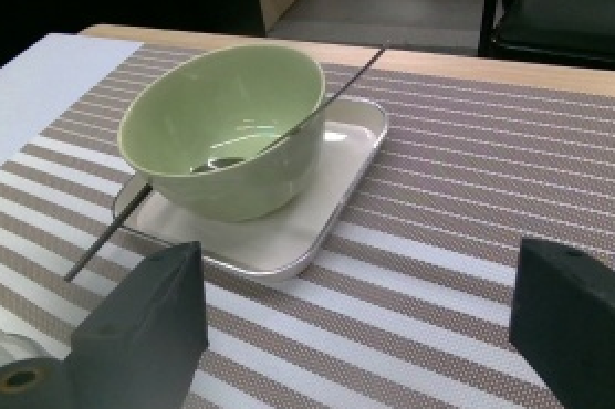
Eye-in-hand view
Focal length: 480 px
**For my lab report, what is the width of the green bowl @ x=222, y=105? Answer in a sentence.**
To grasp the green bowl @ x=222, y=105, the gripper must open about 4.6 in.

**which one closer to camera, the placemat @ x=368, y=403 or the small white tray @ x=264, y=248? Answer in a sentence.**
Measured from the camera, the closer of the placemat @ x=368, y=403 and the small white tray @ x=264, y=248 is the placemat.

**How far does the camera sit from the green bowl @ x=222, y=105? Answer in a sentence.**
The green bowl @ x=222, y=105 is at a depth of 12.5 in.

